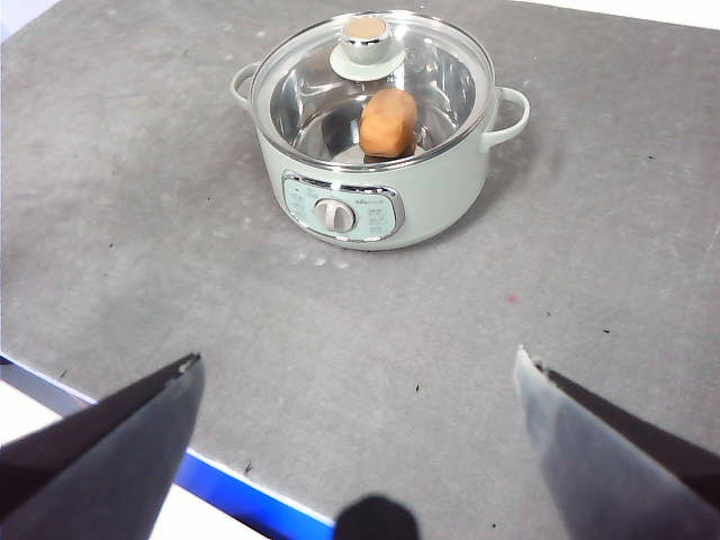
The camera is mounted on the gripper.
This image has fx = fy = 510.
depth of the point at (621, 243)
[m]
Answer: Looks like 0.522 m.
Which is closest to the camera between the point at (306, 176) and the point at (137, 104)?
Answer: The point at (306, 176) sits closer.
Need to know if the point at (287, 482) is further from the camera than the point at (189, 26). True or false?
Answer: false
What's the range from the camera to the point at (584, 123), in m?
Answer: About 0.624 m.
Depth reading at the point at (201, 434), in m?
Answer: Roughly 0.453 m.
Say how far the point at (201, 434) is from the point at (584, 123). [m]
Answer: About 0.553 m apart.
